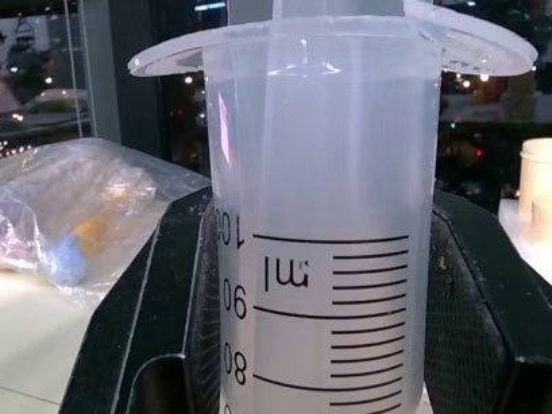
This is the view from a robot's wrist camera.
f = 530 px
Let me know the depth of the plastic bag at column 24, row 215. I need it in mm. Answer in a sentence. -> The camera is separated from the plastic bag at column 24, row 215 by 435 millimetres.
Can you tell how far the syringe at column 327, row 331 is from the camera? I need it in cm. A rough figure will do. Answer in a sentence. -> The distance from the camera to the syringe at column 327, row 331 is 7 centimetres.
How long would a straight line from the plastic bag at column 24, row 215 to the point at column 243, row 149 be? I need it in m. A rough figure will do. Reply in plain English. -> Straight-line distance, the plastic bag at column 24, row 215 to the point at column 243, row 149: 0.42 metres.
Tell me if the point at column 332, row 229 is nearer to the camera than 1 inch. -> no
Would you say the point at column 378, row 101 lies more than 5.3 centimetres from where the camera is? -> yes
